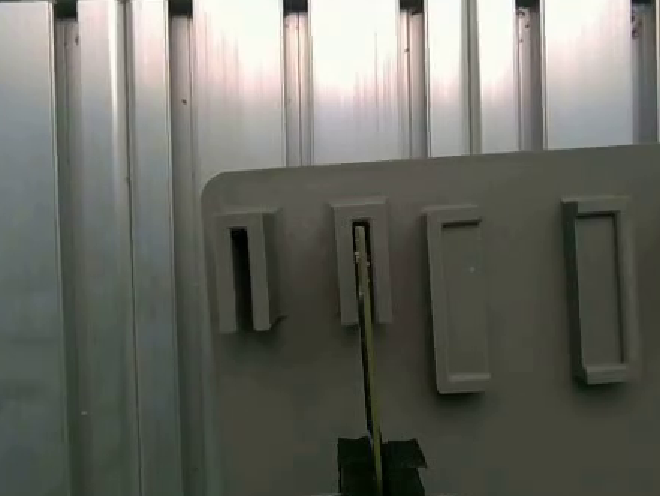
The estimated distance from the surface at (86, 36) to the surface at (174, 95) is 3.6 centimeters.
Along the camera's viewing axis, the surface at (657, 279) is 19.5 centimeters out.
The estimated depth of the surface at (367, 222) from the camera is 18.4 centimeters.
